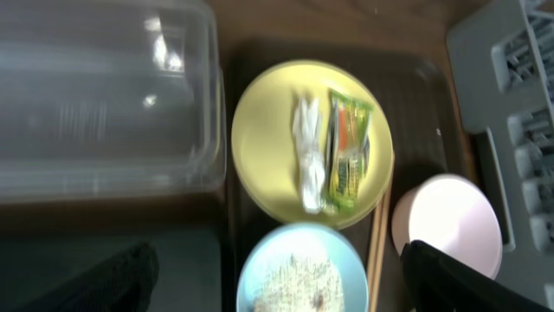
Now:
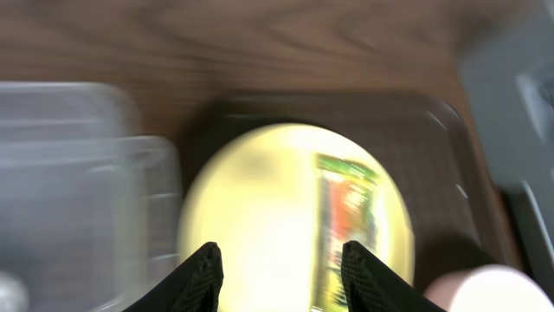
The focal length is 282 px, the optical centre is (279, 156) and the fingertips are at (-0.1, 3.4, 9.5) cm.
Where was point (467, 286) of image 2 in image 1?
[425, 191]
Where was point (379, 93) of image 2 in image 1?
[380, 50]
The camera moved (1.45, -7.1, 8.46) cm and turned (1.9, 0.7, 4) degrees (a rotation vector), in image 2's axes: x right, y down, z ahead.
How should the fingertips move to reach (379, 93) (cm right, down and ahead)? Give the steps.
In image 1: (380, 50)
Lens distortion: small
Without the rotation = (380, 50) rotated by (-1.9, -0.7, -4) degrees = (368, 54)
Disparity in y = 54 - 93 = -39 px
Pixels from centre = 54 - 156 = -102 px
Depth = (focal length * move down - pixels from centre * move ahead) / disparity = (282 * (-7.1) - (-102) * 8.46) / (-39) = (-2002.2 - (-862.92)) / (-39) = -1139.28 / (-39) = 29.2 cm
Right of the camera = (x - centre x) * depth / focal length = (379 - 279) * 29.2 / 282 = 10.4 cm
Down from the camera = (y - centre y) * depth / focal length = (93 - 156) * 29.2 / 282 = -6.5 cm
Offset = (right, down, depth) - fingertips = (10.4, -6.5, 29.2) - (-0.1, 3.4, 9.5) = (10.5, -9.9, 19.7) cm
Is that point where the fingertips would close? no
